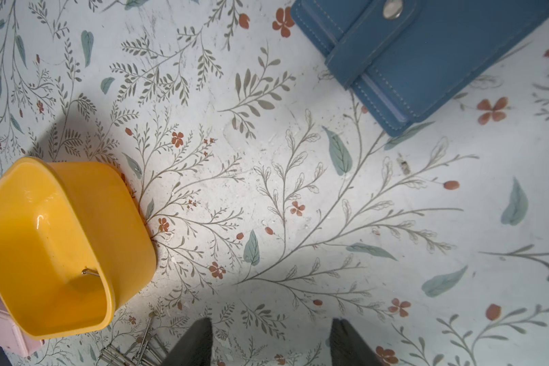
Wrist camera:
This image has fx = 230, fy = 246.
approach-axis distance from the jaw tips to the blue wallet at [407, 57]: 3in
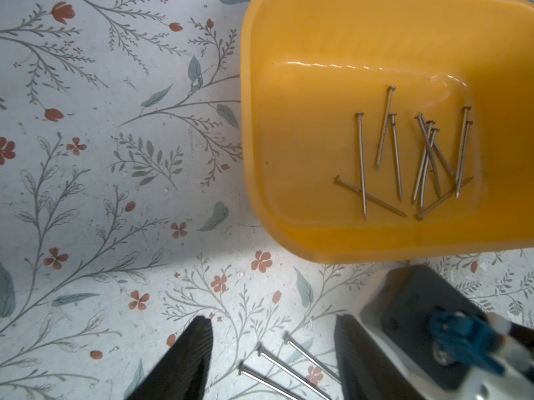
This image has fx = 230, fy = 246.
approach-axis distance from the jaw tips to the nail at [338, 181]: 5in
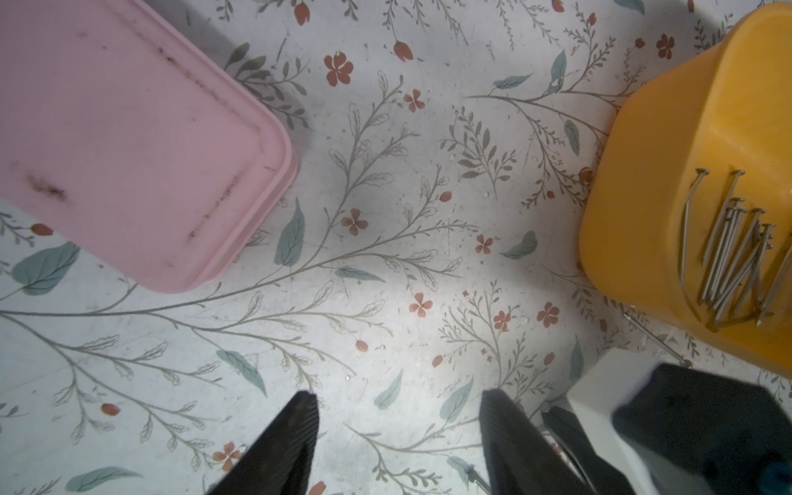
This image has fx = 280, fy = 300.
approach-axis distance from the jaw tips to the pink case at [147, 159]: 2in
